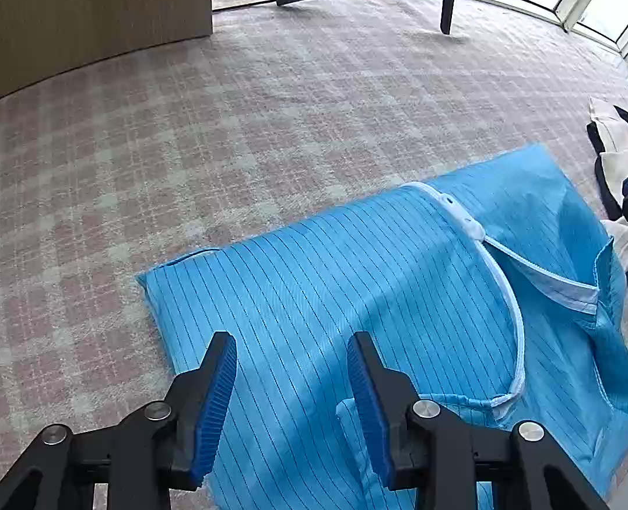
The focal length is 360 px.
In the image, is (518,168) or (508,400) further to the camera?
(518,168)

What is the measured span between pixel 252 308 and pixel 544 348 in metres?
0.175

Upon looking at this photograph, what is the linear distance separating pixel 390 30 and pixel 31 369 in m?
0.478

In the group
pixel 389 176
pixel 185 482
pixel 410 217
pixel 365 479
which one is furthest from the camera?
pixel 389 176

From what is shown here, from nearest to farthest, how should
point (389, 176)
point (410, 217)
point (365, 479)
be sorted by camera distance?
point (365, 479)
point (410, 217)
point (389, 176)

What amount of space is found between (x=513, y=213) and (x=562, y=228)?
0.168ft

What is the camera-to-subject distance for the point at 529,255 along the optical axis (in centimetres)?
20.1

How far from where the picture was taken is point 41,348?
0.161 meters

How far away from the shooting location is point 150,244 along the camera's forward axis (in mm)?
205

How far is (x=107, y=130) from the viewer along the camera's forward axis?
0.229 metres

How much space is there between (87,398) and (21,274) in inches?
3.66

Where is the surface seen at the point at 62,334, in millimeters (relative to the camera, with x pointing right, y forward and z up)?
(-146, 168, -48)

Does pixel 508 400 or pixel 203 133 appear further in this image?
pixel 203 133

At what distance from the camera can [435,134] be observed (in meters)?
0.305

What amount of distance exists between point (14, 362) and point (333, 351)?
18.8 centimetres

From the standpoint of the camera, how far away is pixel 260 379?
14.3 centimetres

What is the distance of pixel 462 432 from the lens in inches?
2.67

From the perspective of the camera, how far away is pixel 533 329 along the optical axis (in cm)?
18.7

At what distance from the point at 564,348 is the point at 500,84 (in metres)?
0.340

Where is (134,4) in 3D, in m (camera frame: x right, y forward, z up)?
(-0.149, 0.222, 0.213)

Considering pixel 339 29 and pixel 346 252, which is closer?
pixel 346 252

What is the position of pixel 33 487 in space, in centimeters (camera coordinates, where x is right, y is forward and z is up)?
(-5.9, 4.7, -5.2)

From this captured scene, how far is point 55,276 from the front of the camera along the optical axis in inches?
7.08
